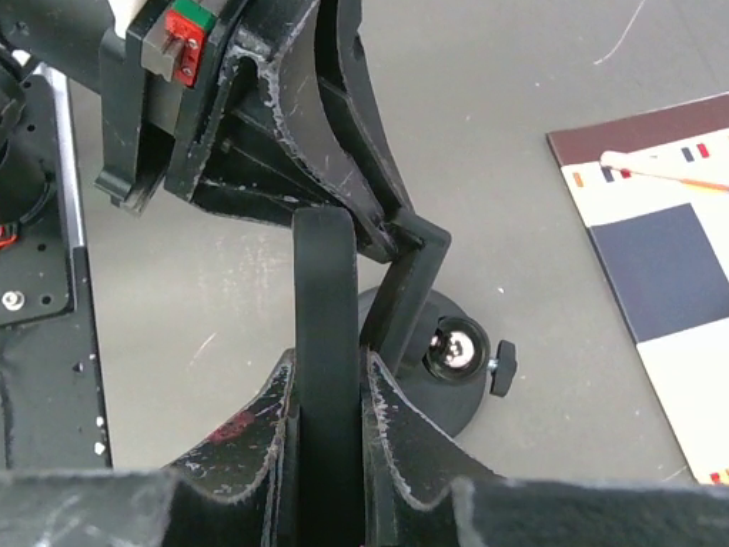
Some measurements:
Q1. How much extra distance from the camera does the point at (234, 82) have compared with the point at (410, 420), in mm? A rough figure will do. Tell me briefly.
A1. 26 mm.

Q2. how far the point at (629, 280) from the point at (234, 82)
In mm, please. A rough figure will do. Answer in a sentence.
A2. They're about 365 mm apart.

Q3. Depth check: which is nearer the camera, the point at (605, 83) or the point at (276, 442)? Tell me briefly.
A3. Should be the point at (276, 442).

